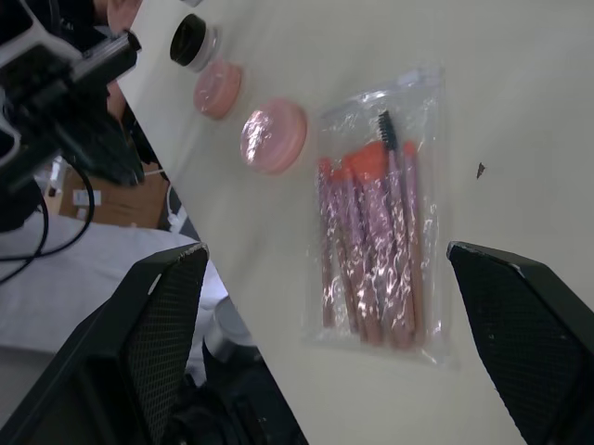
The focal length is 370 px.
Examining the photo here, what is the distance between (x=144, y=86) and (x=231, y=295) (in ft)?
1.175

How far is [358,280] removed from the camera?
196 millimetres

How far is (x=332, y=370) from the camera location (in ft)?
0.634

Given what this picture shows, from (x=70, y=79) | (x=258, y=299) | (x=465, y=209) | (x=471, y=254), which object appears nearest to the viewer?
(x=471, y=254)

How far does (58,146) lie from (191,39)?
21.6 cm

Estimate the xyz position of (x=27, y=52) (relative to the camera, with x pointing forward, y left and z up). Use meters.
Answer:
(0.192, 0.143, 0.088)

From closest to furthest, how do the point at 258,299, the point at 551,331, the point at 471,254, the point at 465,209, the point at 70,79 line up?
the point at 551,331, the point at 471,254, the point at 465,209, the point at 70,79, the point at 258,299

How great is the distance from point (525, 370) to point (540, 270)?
20mm

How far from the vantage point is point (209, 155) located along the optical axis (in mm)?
333

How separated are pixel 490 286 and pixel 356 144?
0.495ft

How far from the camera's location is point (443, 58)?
7.66 inches

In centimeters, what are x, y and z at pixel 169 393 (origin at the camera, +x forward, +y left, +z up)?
(7.3, 2.6, -3.5)

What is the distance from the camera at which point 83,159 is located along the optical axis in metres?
0.189

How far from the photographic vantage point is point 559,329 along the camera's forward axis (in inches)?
2.43

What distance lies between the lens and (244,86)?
1.059 feet

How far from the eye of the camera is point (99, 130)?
0.195m

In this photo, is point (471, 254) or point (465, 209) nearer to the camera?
point (471, 254)

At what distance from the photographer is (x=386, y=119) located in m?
0.206

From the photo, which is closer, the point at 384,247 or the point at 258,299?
the point at 384,247

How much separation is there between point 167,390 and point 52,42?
213 mm

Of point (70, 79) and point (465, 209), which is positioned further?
point (70, 79)

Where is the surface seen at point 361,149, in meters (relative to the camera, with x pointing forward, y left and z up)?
(0.214, -0.038, 0.040)

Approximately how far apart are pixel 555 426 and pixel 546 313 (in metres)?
0.019
